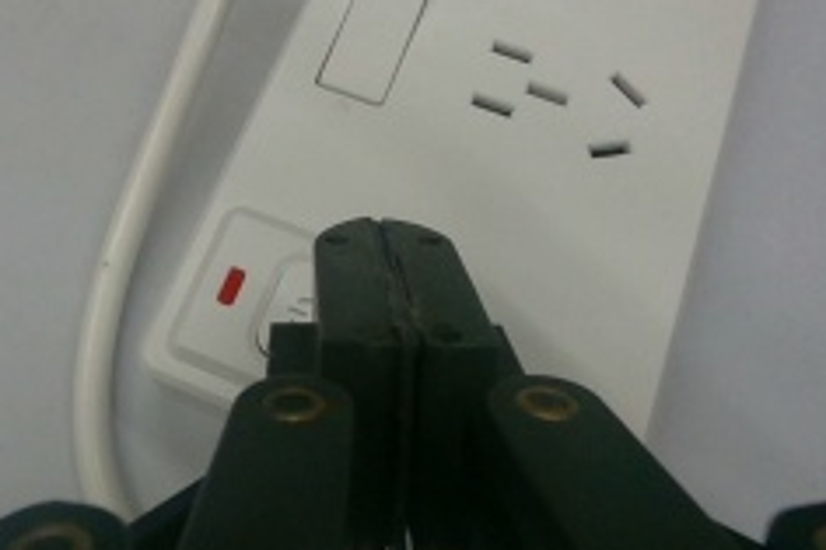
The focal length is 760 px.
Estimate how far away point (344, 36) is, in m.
0.152
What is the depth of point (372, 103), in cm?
14.7
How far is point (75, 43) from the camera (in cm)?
18.1
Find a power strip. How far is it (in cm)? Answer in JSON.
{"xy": [495, 106], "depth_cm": 14.7}
